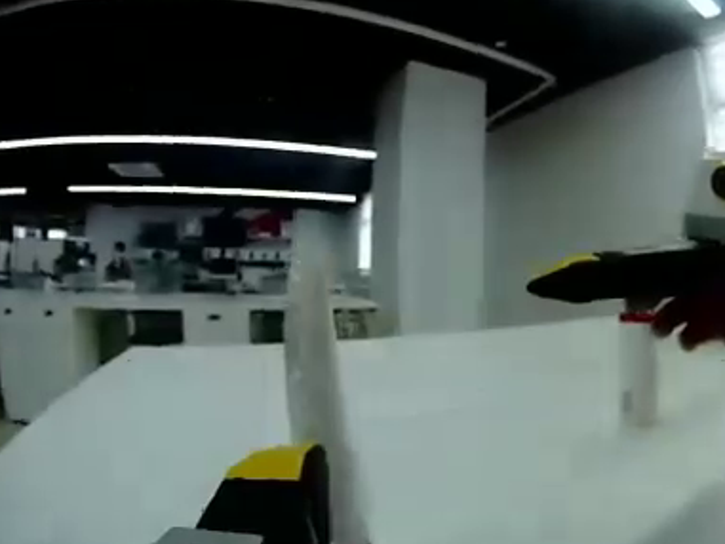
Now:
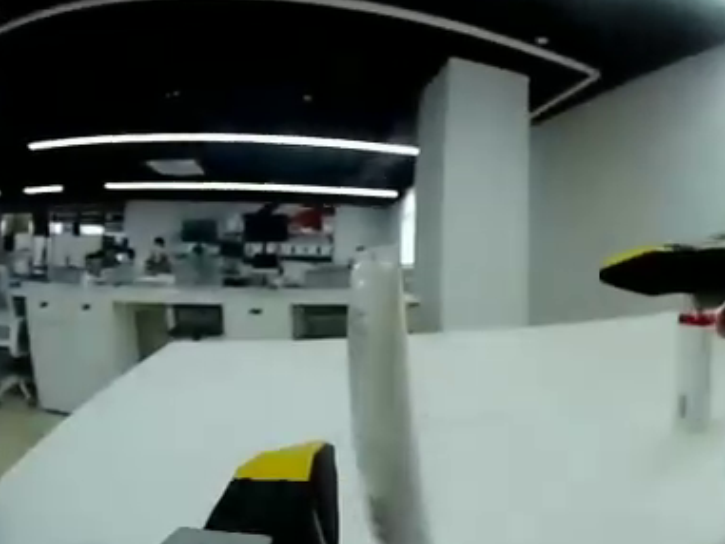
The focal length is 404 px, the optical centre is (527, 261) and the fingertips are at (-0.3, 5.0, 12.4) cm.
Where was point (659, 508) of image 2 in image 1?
[601, 500]
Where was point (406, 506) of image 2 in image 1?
[346, 499]
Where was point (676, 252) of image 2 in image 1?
[607, 258]
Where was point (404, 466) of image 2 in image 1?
[343, 461]
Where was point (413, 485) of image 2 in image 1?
[353, 479]
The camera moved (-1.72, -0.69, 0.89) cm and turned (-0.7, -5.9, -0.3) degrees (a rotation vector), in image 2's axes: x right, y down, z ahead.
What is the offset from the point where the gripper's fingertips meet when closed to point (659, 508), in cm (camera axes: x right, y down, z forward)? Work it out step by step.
Same point in image 1: (601, 500)
Lens distortion: too large to triangulate
Estimated depth ≈ 25.0 cm
Right of the camera ≈ 9.9 cm
Down from the camera ≈ 18.5 cm
Offset = (right, down, depth) - fingertips = (9.9, 18.5, 25.0) - (-0.3, 5.0, 12.4) = (10.2, 13.5, 12.6) cm
Between the fingers? no
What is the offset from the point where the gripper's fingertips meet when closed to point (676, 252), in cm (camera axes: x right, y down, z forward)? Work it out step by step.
Same point in image 1: (607, 258)
Lens distortion: too large to triangulate
Estimated depth ≈ 21.5 cm
Right of the camera ≈ 8.3 cm
Down from the camera ≈ -0.5 cm
Offset = (right, down, depth) - fingertips = (8.3, -0.5, 21.5) - (-0.3, 5.0, 12.4) = (8.6, -5.5, 9.1) cm
Between the fingers? no
